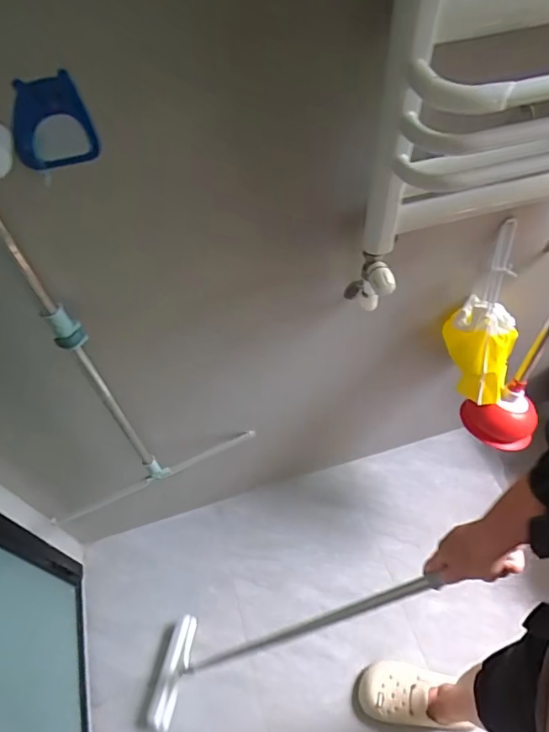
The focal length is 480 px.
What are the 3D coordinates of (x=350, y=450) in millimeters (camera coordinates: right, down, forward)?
(226, 252, 1442)

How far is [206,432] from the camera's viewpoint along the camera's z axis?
1.267 metres

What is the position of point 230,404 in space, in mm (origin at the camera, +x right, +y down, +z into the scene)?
(-112, 99, 1244)

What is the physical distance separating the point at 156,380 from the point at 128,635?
0.648 metres

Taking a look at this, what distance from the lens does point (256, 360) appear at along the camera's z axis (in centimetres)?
116.3

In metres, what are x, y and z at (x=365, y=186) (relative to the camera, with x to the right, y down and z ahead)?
(0.140, -0.276, 0.741)

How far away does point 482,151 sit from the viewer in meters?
0.557

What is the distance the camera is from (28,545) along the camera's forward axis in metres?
1.061

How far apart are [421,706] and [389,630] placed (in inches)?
6.28

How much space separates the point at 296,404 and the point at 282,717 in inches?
28.27

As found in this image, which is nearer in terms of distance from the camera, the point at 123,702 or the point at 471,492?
the point at 123,702

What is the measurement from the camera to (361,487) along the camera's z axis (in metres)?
1.428

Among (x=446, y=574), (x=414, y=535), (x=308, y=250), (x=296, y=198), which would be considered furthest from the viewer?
(x=414, y=535)

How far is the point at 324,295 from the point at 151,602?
2.972 feet

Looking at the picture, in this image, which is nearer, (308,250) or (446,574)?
(446,574)

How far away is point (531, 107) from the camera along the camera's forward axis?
0.513 metres

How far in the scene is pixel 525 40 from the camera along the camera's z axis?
1.897 feet

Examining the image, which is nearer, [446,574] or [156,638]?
[446,574]

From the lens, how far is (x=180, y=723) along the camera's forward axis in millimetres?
1100

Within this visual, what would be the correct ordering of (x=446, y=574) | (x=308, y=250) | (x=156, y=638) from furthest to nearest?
(x=156, y=638)
(x=308, y=250)
(x=446, y=574)

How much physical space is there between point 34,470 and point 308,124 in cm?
84.5

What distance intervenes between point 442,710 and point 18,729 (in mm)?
1034

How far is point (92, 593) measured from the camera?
1273 millimetres
